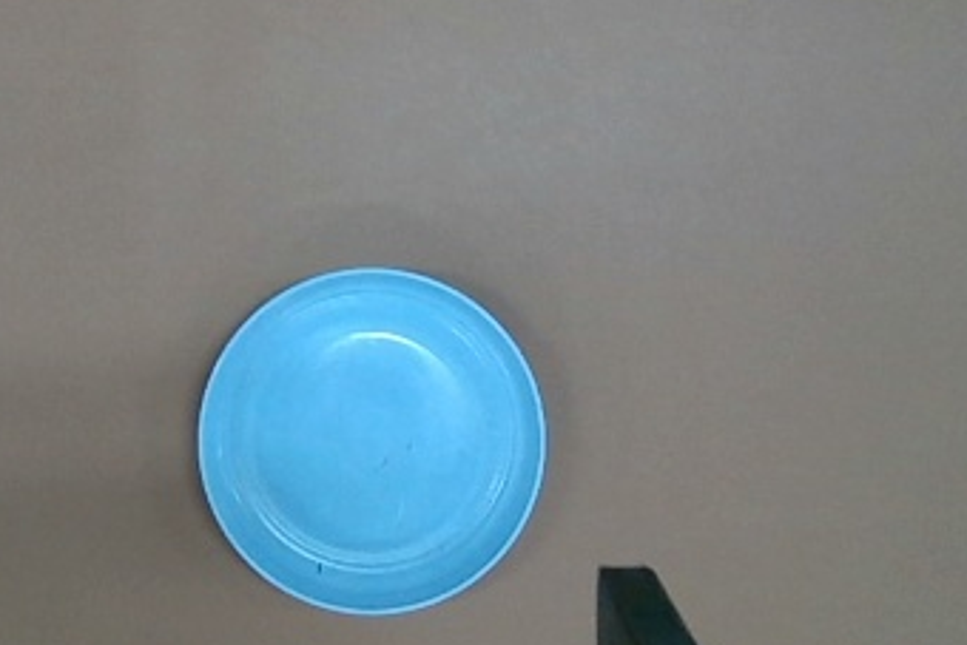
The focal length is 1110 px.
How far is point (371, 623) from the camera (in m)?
0.647
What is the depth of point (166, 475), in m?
0.651
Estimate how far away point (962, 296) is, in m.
0.648
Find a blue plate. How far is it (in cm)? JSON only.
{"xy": [374, 424], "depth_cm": 64.6}
